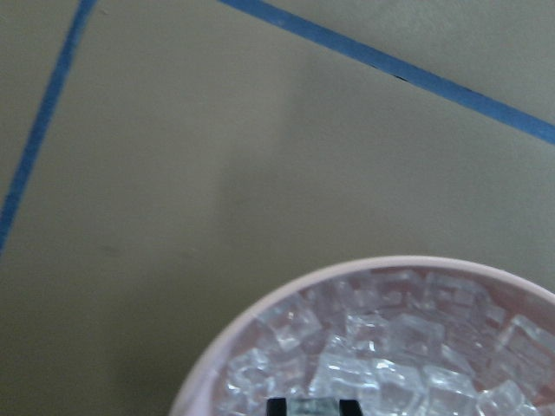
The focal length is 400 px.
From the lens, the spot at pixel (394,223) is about 0.245m away.
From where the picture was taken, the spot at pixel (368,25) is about 0.238m away.
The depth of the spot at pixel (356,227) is 0.246m.
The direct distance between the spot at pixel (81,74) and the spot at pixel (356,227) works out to 0.196m.
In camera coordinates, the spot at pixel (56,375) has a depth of 0.263m.
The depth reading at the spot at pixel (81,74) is 0.250m.
